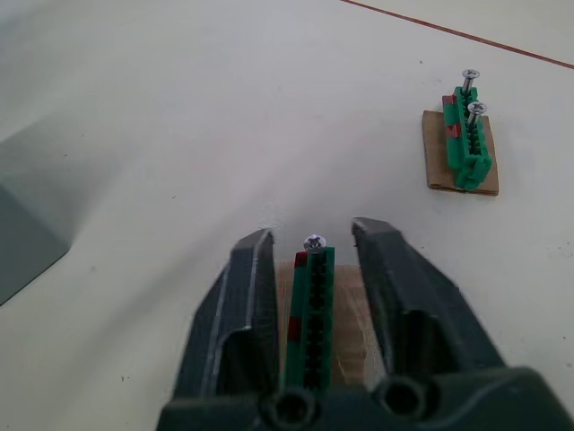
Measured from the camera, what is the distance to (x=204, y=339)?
6.6 centimetres

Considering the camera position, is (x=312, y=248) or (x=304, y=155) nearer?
(x=312, y=248)

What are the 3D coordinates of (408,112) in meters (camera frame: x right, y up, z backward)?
(0.057, 0.047, -0.163)

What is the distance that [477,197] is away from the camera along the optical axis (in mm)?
132

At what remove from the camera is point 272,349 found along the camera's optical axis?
0.270ft

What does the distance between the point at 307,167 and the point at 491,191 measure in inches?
2.82

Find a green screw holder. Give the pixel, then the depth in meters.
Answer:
[309,304], 0.096 meters

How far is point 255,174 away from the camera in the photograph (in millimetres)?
143

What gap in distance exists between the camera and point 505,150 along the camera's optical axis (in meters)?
0.15

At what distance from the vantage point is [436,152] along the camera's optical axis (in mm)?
144

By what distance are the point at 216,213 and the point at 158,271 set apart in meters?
0.03

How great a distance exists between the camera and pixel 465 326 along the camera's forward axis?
6.5cm

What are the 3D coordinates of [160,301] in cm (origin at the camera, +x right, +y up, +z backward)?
(-4.3, -3.0, -11.9)

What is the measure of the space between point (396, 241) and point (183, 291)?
0.07m

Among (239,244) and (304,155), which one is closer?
(239,244)

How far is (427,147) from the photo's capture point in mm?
146

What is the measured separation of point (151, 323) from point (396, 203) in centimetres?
9.7

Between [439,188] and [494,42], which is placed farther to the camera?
[494,42]
